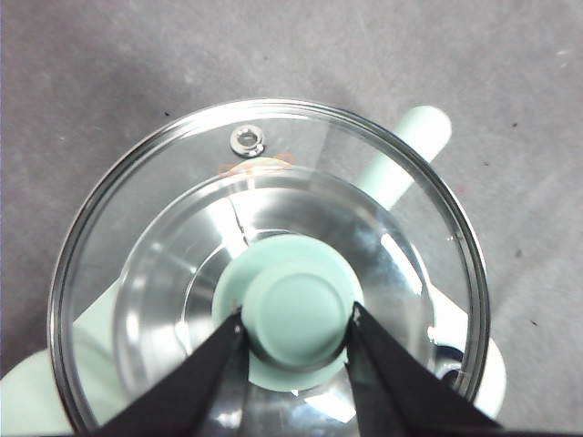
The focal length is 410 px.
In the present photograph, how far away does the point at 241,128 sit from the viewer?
16.1 centimetres

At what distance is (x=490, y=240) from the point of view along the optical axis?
0.378 meters

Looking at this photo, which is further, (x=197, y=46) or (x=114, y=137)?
(x=197, y=46)

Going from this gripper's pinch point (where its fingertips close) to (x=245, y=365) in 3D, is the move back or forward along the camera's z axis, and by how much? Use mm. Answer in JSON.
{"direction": "back", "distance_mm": 18}

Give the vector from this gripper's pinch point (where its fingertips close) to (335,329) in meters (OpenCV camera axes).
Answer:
(0.009, -0.001, -0.015)

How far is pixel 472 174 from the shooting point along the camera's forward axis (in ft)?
1.276

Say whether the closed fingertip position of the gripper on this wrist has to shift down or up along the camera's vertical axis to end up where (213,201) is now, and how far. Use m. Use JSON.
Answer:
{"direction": "up", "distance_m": 0.037}

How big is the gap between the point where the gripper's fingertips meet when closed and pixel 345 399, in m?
0.089

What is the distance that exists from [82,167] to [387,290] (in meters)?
0.280

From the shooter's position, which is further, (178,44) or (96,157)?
(178,44)

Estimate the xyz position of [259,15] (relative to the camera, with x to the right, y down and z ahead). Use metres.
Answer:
(-0.037, -0.192, 0.393)

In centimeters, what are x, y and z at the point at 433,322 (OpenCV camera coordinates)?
(5.8, 4.5, 18.0)

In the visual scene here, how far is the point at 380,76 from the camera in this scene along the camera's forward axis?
1.303 ft

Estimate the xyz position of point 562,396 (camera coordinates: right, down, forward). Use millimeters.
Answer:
(228, 153, 357)

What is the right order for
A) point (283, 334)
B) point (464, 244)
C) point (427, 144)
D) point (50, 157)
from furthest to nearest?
1. point (50, 157)
2. point (427, 144)
3. point (464, 244)
4. point (283, 334)

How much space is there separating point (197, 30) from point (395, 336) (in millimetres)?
329

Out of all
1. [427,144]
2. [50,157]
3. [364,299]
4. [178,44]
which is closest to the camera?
[364,299]

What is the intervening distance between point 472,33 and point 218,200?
36.5cm

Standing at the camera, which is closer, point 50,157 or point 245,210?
point 245,210

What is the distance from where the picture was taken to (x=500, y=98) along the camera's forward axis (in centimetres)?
40.9

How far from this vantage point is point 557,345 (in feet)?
1.199

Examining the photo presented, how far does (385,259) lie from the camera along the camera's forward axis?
0.184m

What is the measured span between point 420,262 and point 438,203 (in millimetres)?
31

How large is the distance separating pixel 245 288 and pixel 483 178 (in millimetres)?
332

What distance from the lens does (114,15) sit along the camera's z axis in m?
0.374

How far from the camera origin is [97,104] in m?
0.356

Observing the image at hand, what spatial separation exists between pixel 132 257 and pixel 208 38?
0.923 feet
